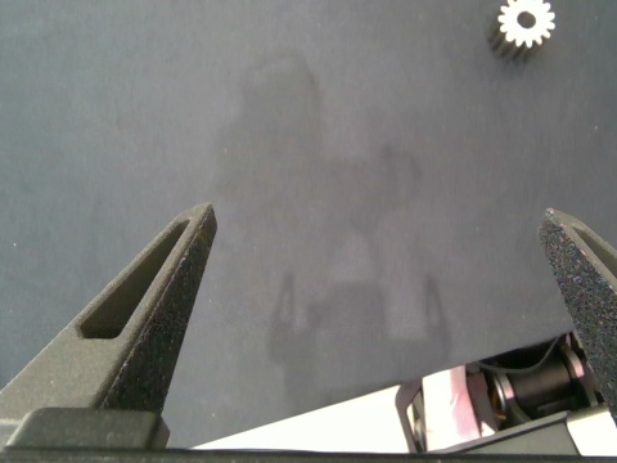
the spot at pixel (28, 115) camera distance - 35 cm
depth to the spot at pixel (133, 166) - 34 cm
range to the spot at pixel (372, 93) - 33 cm
